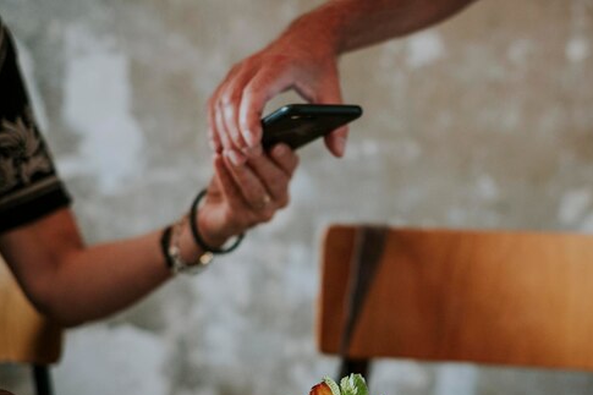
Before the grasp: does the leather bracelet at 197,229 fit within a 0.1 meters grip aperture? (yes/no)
yes
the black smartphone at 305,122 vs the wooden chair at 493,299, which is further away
the wooden chair
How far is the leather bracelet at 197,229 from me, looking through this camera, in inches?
62.9 inches
